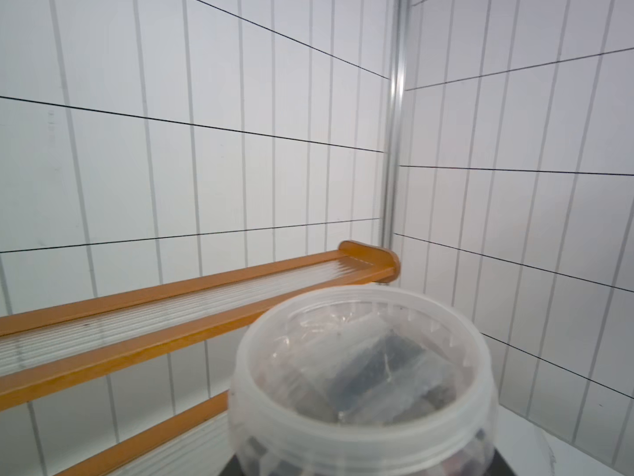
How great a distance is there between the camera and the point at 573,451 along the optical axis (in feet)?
1.350

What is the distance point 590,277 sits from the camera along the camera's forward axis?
1.466 feet

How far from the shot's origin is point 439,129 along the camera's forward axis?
65.3 centimetres

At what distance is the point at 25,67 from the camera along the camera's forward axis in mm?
378

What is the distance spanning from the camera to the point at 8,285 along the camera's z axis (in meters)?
0.397

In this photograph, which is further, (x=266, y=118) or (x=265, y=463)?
(x=266, y=118)

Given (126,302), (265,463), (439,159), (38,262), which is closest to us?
(265,463)

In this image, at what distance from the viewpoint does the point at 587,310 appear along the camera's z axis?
45.1 centimetres

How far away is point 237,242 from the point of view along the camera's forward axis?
0.565m

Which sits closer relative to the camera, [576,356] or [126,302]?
[126,302]

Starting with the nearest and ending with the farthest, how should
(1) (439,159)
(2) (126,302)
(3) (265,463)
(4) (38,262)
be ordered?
(3) (265,463)
(2) (126,302)
(4) (38,262)
(1) (439,159)

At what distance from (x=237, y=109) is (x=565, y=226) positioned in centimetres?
60.0

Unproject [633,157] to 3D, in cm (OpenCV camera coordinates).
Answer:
(48.7, -11.7, 39.7)

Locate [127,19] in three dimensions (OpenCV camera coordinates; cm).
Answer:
(-23.2, -25.5, 42.1)

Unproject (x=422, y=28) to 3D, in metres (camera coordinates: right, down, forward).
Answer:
(0.245, -0.449, 0.670)

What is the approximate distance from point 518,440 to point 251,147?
2.132 ft

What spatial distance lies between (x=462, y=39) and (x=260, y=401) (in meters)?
0.750

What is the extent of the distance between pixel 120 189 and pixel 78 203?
0.046 metres

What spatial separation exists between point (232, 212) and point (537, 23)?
62.3 cm

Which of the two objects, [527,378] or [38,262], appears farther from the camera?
[527,378]

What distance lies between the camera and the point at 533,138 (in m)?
0.505

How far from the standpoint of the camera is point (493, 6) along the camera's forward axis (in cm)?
54.5

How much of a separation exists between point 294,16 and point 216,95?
208 millimetres
